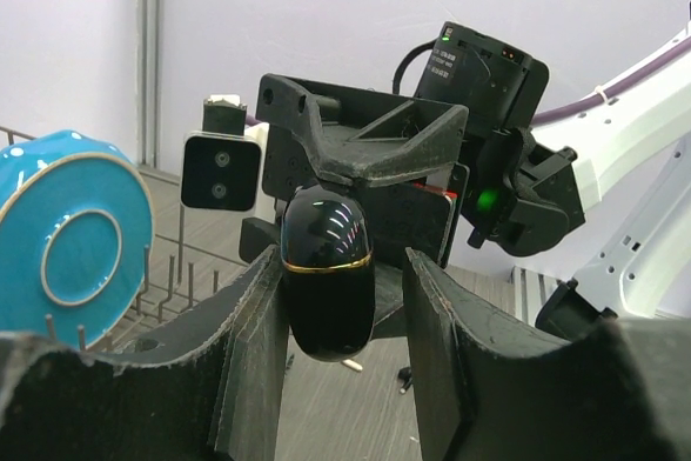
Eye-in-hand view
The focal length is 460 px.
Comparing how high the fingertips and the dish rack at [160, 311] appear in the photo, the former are higher.
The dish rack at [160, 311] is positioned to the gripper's left.
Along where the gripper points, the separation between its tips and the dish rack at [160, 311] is 0.135 meters.
